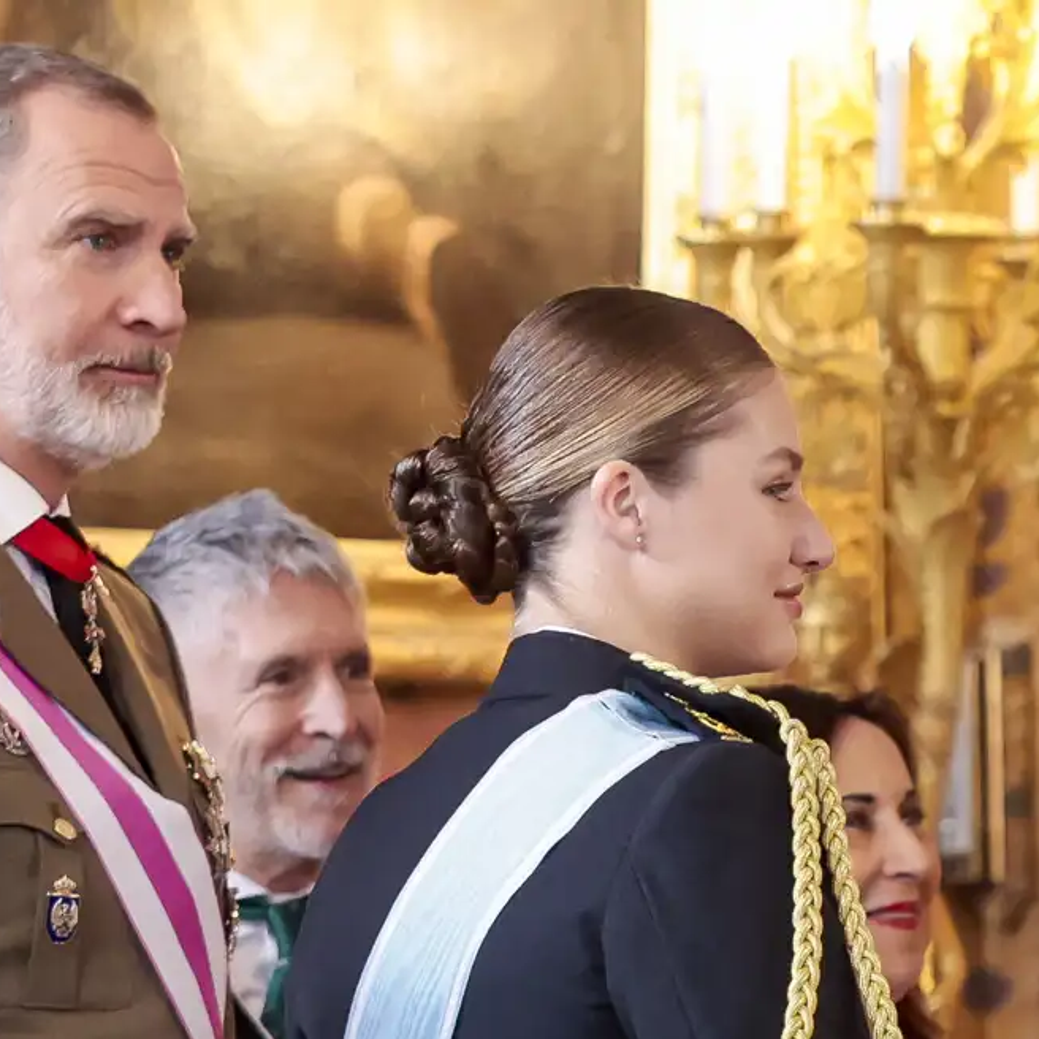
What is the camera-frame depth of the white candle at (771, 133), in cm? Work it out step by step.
Opposite edges: (774, 50), (768, 214)
Actual span parallel to the image plane ≈ 18.6 cm
Span in pixels = √((774 − 768)² + (214 − 50)²) = 164 px
Focal length ≈ 5490 px
Distance = focal length × actual span / span in pixels = 5490 × 18.6 / 164 = 622.6 cm
